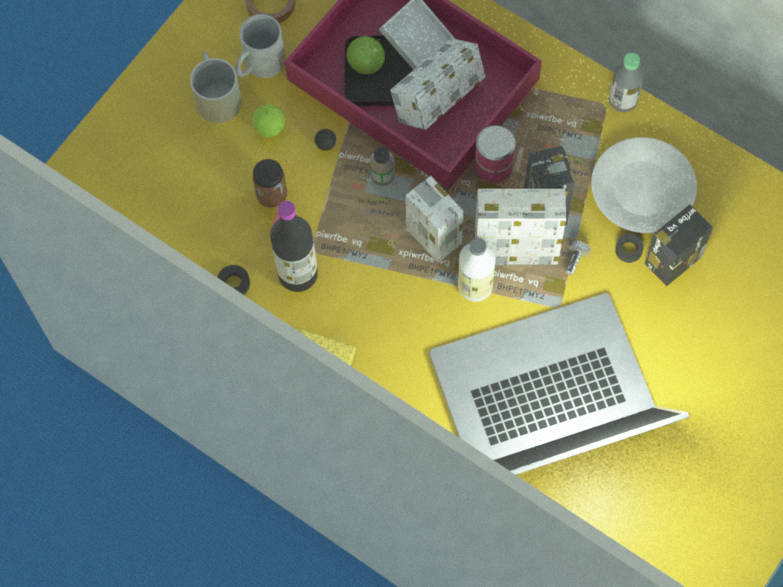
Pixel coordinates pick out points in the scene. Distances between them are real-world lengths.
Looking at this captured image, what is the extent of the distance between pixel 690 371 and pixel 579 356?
0.683 feet

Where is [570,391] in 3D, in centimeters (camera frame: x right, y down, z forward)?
(32.9, 18.0, 324.5)

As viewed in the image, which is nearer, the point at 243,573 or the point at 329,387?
the point at 329,387

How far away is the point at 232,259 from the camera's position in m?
3.366

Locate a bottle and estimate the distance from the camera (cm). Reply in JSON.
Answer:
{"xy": [382, 167], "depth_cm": 334.9}

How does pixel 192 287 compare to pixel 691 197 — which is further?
pixel 691 197

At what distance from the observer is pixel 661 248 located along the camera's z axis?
127.02 inches

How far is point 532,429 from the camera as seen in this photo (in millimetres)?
3220

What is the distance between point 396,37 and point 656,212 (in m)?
0.612

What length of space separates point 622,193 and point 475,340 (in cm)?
41.7

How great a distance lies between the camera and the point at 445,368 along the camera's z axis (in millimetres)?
3267

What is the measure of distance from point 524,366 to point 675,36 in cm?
81.8

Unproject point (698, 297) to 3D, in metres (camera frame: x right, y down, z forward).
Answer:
(0.577, 0.008, 3.322)

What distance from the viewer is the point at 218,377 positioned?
3.207m

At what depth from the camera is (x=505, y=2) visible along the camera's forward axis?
3935mm

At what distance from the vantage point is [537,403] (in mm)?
3237

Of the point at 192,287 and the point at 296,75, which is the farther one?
the point at 296,75

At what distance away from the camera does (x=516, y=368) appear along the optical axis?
3.264m
